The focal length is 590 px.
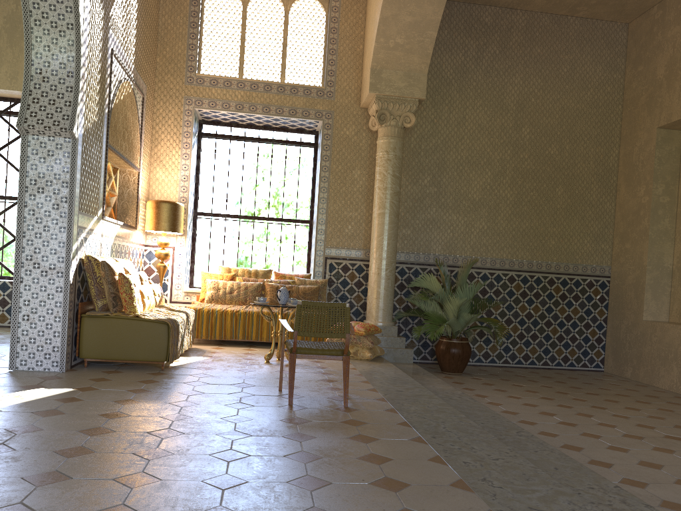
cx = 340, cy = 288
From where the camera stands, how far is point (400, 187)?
41.5ft

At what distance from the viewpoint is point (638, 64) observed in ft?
44.5

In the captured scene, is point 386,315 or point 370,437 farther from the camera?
point 386,315

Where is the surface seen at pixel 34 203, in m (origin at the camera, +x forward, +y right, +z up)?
(7.73, -4.01, 1.11)

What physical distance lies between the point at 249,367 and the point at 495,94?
8829mm

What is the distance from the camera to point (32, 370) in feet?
25.5

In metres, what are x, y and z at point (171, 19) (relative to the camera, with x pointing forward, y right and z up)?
(12.70, -3.64, 5.80)

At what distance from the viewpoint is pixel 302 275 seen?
42.9ft

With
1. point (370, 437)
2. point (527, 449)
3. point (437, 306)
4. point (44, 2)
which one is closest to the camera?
point (370, 437)

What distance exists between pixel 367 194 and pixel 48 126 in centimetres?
724

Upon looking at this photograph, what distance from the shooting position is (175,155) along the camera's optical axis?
12.8m

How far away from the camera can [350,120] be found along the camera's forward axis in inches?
522

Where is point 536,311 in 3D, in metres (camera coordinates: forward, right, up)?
(13.94, 4.64, -0.55)

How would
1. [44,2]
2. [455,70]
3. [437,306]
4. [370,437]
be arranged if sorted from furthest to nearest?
[455,70], [437,306], [44,2], [370,437]

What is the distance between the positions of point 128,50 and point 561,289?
10.6 meters

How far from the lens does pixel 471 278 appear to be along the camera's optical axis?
45.0 feet

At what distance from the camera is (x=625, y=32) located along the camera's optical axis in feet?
46.1

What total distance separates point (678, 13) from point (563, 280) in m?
6.07

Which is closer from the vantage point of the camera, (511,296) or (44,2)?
(44,2)

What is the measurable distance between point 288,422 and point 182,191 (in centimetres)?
821

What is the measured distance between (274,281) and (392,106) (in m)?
4.45

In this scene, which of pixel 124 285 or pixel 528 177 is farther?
pixel 528 177

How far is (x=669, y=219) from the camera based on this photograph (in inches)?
507
